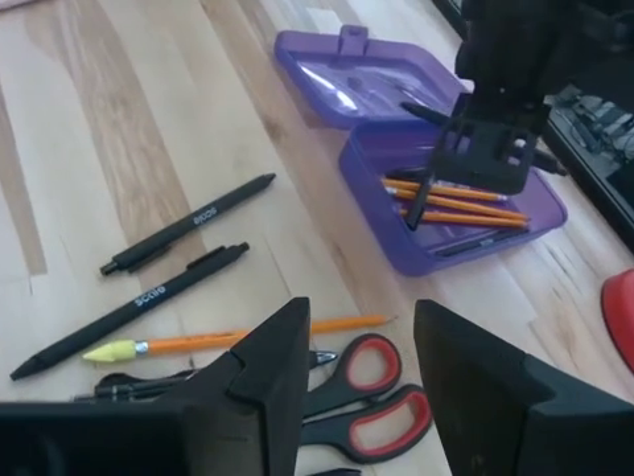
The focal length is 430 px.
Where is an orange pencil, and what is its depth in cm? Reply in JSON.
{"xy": [406, 185], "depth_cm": 39.0}
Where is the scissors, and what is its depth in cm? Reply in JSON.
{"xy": [332, 430], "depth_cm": 24.8}
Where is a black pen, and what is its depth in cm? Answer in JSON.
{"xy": [223, 255], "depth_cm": 27.8}
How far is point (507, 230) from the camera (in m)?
0.426
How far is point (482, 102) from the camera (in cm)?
26.1
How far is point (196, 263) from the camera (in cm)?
27.1
